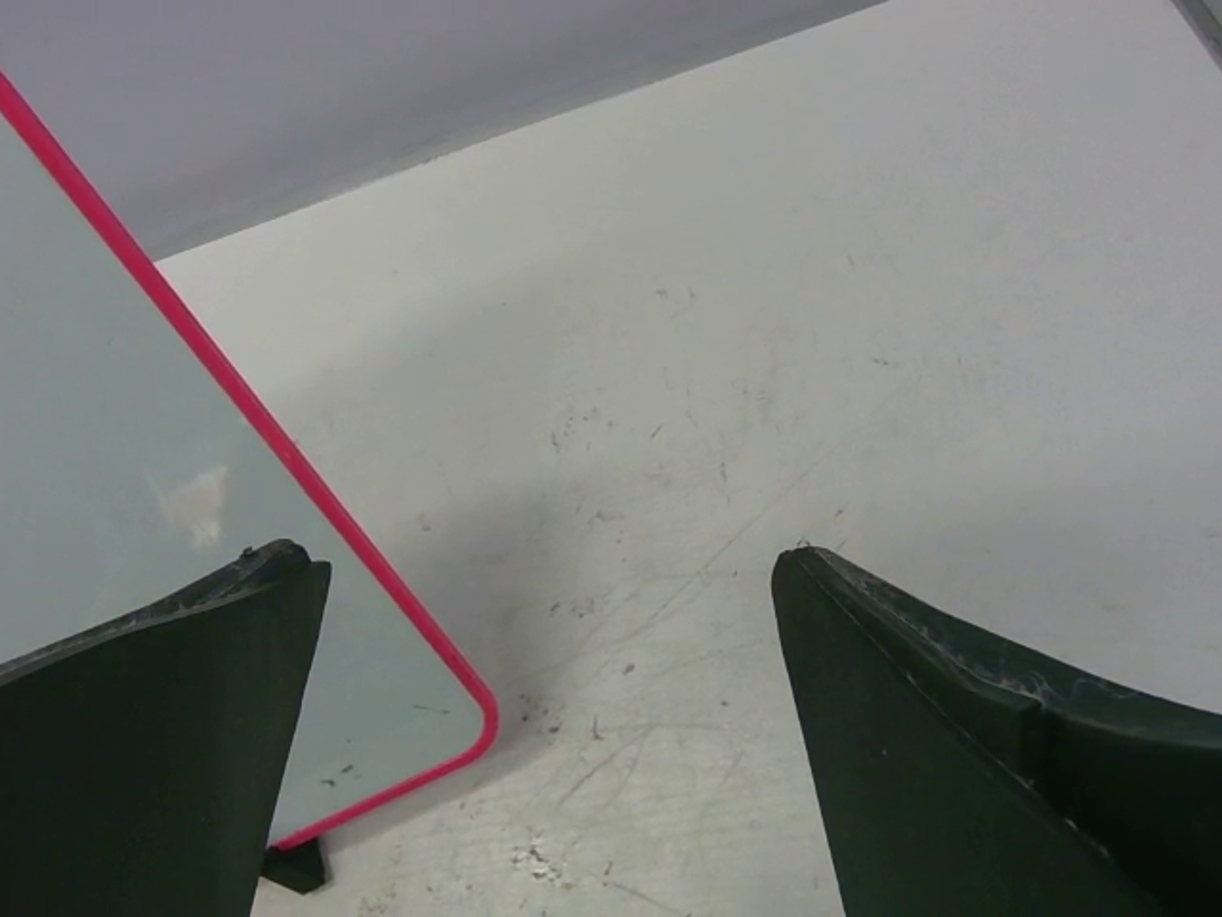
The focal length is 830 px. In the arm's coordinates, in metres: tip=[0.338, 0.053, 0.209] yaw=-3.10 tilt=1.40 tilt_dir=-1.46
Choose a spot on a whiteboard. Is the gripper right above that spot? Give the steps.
Whiteboard: pixel (31, 459)
Going straight down, the gripper lands at: (751, 755)
Gap right in the image ≈ -0.181 m
Gap up in the image ≈ 0.068 m
Image right, in the arm's axes = (cos(yaw), sin(yaw)) = (cos(-3.10), sin(-3.10)) = (-0.999, -0.042)
Image up, in the arm's axes = (-sin(yaw), cos(yaw)) = (0.042, -0.999)
Move = gap right × image right + gap up × image up = -0.181 × (-0.999, -0.042) + 0.068 × (0.042, -0.999) = (0.184, -0.060) m
Goal = tip + move = (0.338, 0.053) + (0.184, -0.060) = (0.522, -0.007) m
Length of the move = √(0.184² + (-0.060)²) = 0.194 m
Lined up (within 0.02 m)? 0.194 ≥ 0.02, so no
